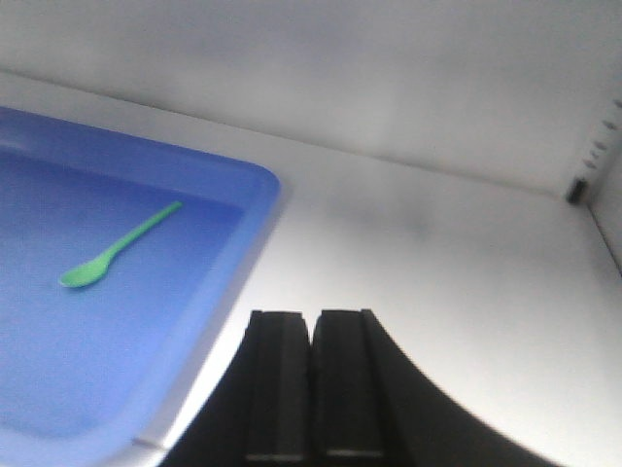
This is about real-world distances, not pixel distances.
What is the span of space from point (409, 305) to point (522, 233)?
157mm

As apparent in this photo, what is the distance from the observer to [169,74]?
51.5 centimetres

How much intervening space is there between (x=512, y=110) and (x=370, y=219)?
0.584 ft

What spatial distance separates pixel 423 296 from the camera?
0.33 m

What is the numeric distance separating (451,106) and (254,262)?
25.6 centimetres

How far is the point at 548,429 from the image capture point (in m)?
0.25

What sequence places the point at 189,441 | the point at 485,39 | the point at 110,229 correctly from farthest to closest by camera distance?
the point at 485,39 > the point at 110,229 > the point at 189,441

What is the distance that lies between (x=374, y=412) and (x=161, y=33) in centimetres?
49.6

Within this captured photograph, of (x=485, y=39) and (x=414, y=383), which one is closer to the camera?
(x=414, y=383)

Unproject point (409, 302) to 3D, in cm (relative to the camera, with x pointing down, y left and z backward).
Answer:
(5.6, -6.6, -31.9)

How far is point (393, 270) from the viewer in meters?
0.34

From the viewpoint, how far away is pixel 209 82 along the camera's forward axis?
0.51m

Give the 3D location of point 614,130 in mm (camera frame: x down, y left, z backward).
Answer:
(-77, -268, -428)

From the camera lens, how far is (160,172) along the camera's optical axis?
38.5 centimetres

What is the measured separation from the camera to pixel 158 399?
0.20 metres

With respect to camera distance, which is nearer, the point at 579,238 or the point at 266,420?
the point at 266,420

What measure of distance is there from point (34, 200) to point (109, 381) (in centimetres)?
18.0

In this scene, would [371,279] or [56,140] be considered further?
[56,140]

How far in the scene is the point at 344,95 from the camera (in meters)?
0.48

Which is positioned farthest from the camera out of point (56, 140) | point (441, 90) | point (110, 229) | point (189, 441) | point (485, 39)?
point (441, 90)

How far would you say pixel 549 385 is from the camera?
276 mm

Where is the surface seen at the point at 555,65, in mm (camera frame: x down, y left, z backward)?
(-133, -213, -422)

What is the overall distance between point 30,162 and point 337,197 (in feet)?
0.83
